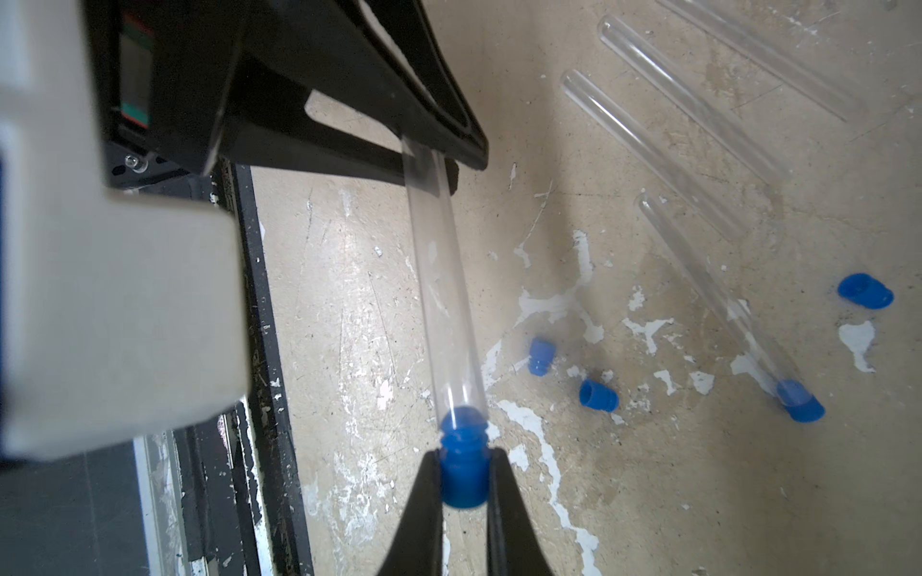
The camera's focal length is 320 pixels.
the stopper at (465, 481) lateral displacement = 0.1 centimetres to the right.
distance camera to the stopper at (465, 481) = 8.3 centimetres.
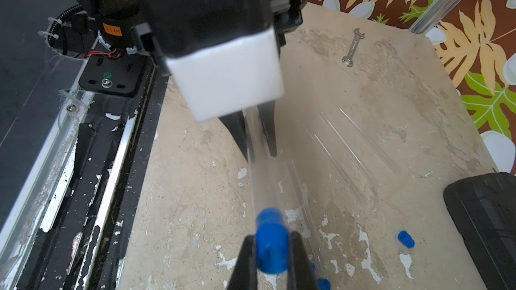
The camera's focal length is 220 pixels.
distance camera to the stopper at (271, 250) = 8.4 centimetres.
